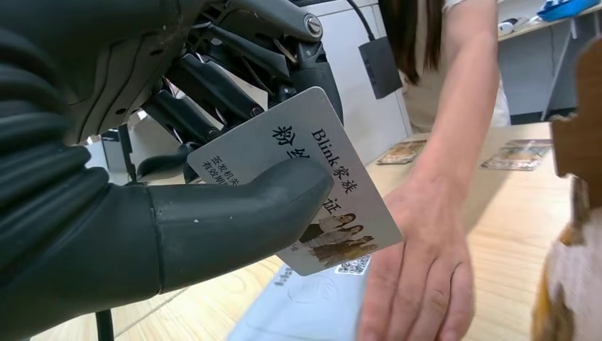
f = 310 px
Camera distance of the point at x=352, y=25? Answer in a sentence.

The point at x=352, y=25 is at a depth of 453 mm.

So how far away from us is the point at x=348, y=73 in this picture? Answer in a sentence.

The camera sees the point at x=348, y=73 at a depth of 451 mm.

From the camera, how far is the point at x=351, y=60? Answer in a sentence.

The point at x=351, y=60 appears at a camera distance of 454 mm.

